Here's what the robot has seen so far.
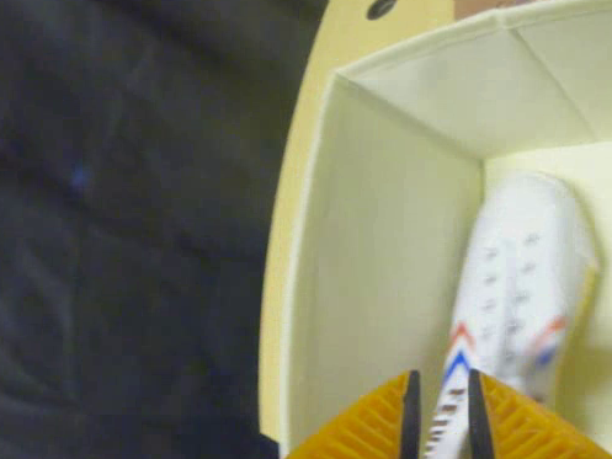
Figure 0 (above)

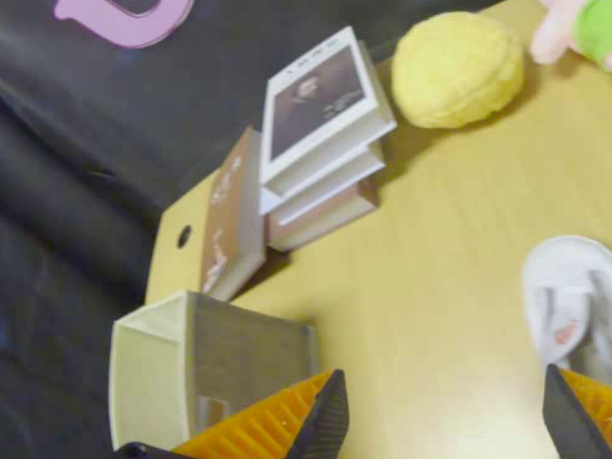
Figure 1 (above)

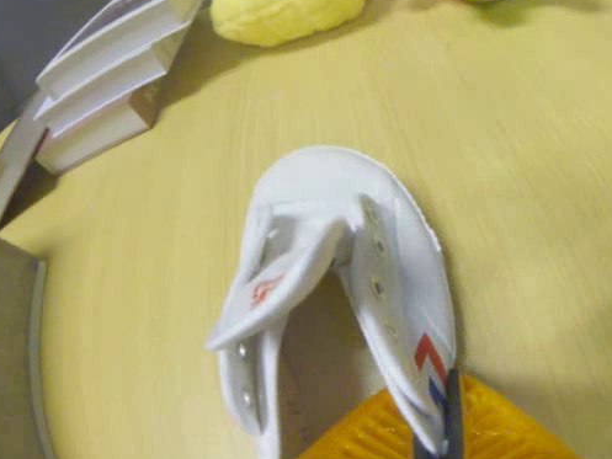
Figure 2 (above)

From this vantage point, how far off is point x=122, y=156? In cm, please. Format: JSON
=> {"answer_cm": 35.9}
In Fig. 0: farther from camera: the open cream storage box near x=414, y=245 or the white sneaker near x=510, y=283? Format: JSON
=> {"answer": "open cream storage box"}
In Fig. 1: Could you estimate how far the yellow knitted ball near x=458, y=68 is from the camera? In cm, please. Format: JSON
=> {"answer_cm": 36.2}
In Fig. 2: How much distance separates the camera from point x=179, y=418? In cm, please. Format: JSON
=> {"answer_cm": 19.4}
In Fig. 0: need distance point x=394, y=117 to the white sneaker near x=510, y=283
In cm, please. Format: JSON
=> {"answer_cm": 12.7}
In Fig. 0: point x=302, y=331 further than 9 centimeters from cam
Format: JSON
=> {"answer": true}
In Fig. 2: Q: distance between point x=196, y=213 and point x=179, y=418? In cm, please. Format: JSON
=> {"answer_cm": 14.8}
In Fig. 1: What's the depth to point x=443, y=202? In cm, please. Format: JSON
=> {"answer_cm": 40.8}
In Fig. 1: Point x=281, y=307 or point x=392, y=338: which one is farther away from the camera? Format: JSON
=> {"answer": "point x=281, y=307"}
